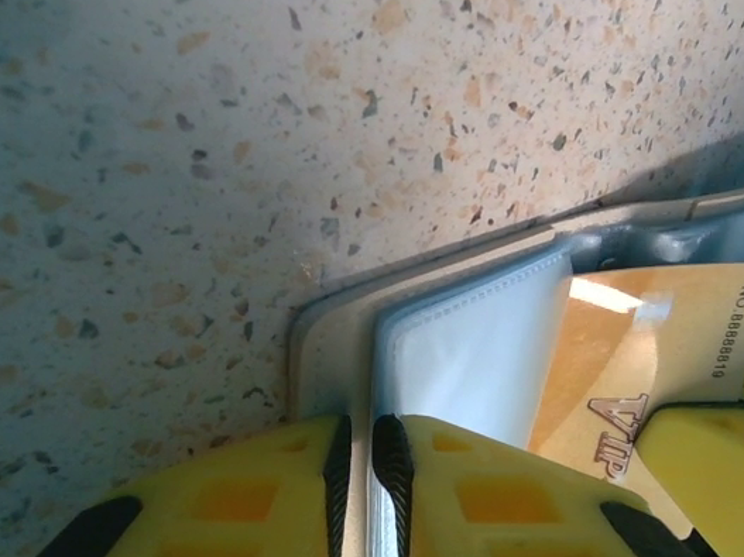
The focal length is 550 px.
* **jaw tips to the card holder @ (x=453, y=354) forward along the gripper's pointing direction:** 0.5 in
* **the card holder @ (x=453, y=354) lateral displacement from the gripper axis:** 0.6 in to the right
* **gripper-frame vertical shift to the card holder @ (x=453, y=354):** 0.3 in up
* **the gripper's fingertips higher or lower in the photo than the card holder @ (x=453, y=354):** lower
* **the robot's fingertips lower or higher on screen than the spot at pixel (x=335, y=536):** higher
